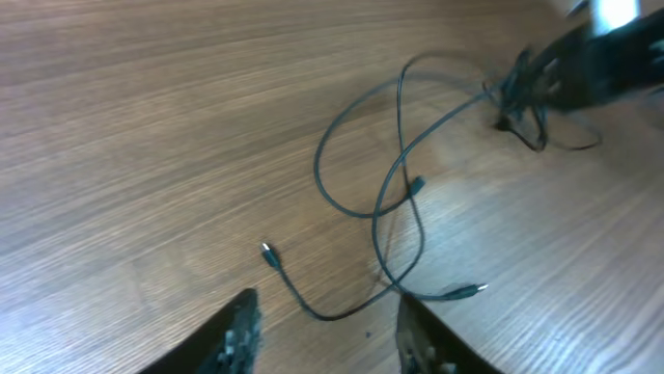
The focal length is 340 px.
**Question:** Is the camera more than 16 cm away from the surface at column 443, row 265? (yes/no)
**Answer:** yes

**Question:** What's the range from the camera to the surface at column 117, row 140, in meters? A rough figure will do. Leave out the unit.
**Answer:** 0.30

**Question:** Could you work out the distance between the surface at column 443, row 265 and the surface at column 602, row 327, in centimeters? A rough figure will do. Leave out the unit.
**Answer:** 23

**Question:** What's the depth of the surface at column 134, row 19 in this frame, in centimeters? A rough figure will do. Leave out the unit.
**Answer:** 35

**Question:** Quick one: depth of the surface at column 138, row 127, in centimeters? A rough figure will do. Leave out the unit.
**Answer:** 31

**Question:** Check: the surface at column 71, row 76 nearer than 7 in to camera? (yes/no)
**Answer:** no

